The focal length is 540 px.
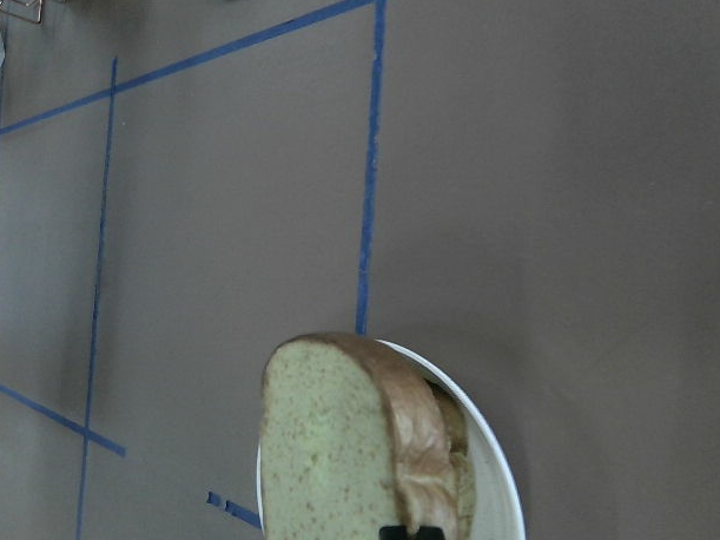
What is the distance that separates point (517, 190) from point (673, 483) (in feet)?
0.546

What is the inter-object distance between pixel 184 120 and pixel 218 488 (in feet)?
1.137

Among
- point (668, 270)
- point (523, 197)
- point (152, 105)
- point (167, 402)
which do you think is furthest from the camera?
point (152, 105)

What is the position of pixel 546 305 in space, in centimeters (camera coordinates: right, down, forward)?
(10.2, 2.0, 29.7)

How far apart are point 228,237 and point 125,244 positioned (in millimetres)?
186

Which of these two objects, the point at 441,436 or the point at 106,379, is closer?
the point at 441,436

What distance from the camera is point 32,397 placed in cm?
74.8

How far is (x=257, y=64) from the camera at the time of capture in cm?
46.9

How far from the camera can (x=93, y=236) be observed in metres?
0.654

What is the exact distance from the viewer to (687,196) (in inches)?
10.06

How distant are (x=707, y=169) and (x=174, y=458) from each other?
1.593 ft

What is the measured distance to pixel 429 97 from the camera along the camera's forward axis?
0.352m

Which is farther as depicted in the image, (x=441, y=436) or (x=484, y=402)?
(x=484, y=402)

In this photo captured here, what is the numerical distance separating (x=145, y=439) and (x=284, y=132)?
1.122 ft

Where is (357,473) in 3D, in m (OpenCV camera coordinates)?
(-0.001, 0.071, 0.192)

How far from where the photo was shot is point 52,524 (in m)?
0.686

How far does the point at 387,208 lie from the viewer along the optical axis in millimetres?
371

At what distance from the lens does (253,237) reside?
1.513ft

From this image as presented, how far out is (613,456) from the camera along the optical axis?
0.271 metres

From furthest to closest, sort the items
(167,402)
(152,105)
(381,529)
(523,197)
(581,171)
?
(152,105)
(167,402)
(523,197)
(581,171)
(381,529)

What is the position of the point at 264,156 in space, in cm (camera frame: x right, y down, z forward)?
(-8.0, -9.5, 45.7)

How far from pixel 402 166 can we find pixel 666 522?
0.246 m

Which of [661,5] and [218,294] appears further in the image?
[218,294]
